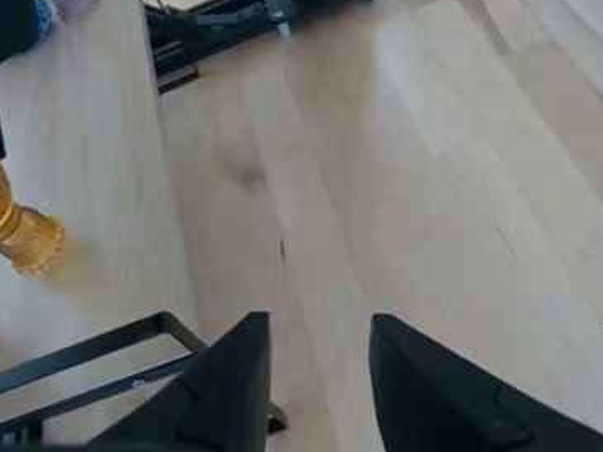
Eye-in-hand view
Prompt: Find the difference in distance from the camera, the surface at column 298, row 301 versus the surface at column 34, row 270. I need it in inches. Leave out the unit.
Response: 4.7

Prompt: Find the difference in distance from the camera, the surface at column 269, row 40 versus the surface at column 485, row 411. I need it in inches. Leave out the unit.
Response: 21.4

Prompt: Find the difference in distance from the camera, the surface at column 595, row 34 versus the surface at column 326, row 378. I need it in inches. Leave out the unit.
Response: 4.1

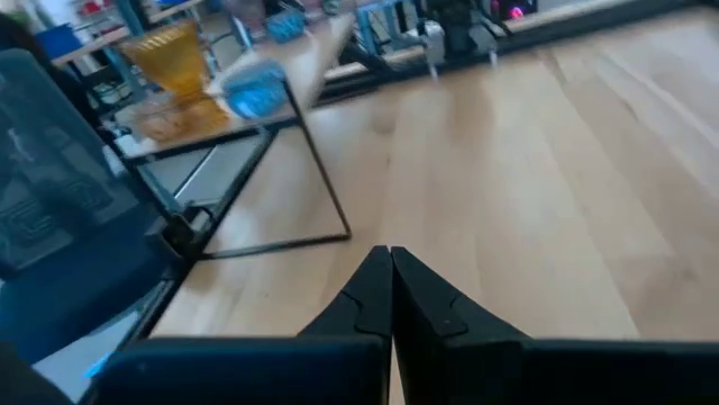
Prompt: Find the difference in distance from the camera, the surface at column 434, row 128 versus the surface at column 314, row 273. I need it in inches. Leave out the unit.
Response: 6.1

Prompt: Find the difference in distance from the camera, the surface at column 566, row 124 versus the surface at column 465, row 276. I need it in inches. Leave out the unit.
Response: 4.9

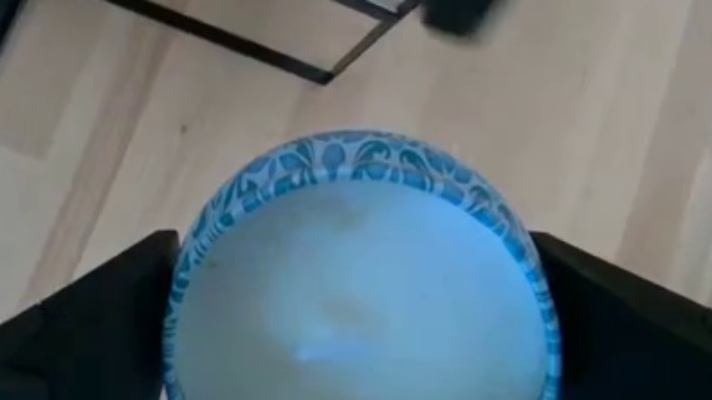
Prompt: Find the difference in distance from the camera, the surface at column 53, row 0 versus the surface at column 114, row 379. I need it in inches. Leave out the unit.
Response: 11.3

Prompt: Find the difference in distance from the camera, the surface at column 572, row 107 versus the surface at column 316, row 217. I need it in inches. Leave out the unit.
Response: 15.4

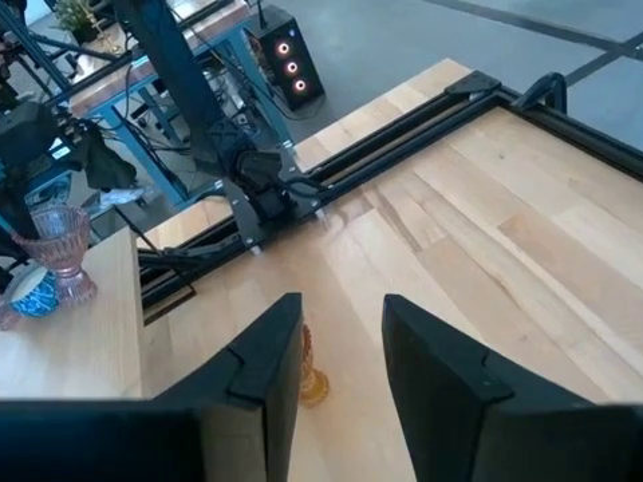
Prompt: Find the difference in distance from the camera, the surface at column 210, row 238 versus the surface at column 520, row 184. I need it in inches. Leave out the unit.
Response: 5.3

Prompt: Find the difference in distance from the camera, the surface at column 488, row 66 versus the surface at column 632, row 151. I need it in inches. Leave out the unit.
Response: 73.8

